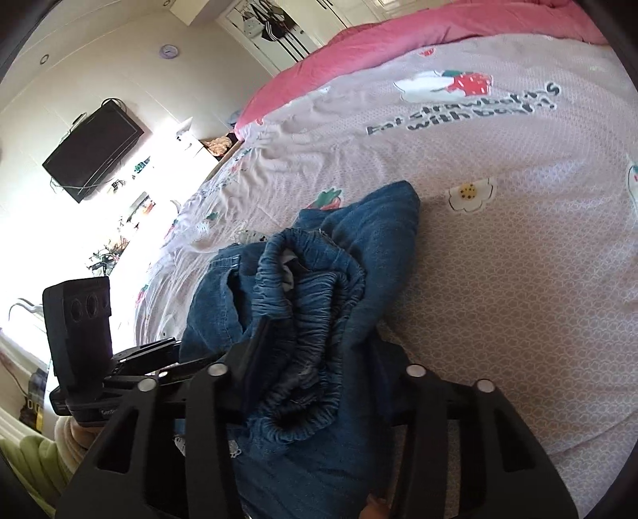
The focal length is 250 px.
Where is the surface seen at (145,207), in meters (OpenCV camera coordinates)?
(-1.140, -0.371, 1.306)

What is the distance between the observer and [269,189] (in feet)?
1.18

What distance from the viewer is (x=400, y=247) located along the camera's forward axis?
0.381 feet

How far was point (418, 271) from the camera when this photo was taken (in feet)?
0.42

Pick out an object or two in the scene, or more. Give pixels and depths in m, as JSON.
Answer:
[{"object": "gathered waistband", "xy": [315, 319], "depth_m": 0.114}]

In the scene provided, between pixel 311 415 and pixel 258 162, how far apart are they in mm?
504

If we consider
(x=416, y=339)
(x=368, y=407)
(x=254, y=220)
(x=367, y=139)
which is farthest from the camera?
(x=254, y=220)

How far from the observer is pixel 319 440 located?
0.308 feet

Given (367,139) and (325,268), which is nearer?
(325,268)

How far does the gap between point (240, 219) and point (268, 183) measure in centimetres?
7.4

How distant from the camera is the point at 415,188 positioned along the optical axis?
0.568 ft

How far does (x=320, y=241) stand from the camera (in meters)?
0.13

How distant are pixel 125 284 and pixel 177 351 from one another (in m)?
1.39

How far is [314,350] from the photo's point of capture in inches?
4.25

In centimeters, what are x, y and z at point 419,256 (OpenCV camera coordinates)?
(6.0, -0.4, 13.5)

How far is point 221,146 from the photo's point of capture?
166.7 cm

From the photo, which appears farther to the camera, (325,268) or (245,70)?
(245,70)

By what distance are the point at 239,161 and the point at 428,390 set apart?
72.1cm
